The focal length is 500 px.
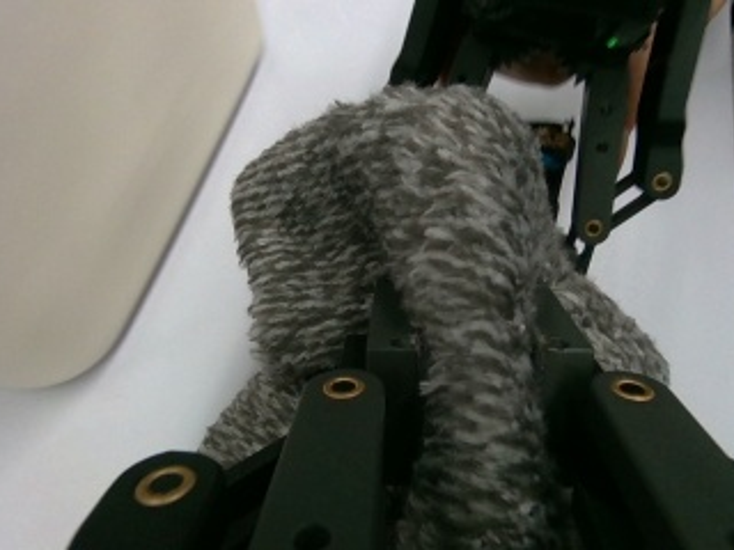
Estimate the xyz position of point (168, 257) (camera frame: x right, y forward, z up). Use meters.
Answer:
(-0.101, 0.265, 0.009)

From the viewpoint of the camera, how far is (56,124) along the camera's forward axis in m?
0.18

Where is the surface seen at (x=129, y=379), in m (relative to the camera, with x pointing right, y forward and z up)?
(-0.109, 0.240, -0.048)

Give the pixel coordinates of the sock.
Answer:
[432, 230]

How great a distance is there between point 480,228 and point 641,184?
8.8 centimetres

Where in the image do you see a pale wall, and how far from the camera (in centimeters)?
(53, 182), 18.3 centimeters

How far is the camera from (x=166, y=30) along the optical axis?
222mm

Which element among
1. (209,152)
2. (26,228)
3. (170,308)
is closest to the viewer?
(26,228)

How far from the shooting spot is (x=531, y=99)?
292mm

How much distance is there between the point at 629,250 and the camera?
9.67 inches

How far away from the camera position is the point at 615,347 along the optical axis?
0.299 ft

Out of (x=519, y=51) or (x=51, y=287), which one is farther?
(x=51, y=287)

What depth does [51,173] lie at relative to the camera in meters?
0.18

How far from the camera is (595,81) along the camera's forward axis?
0.428 feet

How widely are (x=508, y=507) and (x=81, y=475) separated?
0.717ft

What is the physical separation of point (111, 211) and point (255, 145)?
10.0cm

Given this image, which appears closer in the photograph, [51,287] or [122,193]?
[51,287]

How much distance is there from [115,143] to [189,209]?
71 millimetres

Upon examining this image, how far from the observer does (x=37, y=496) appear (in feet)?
0.72
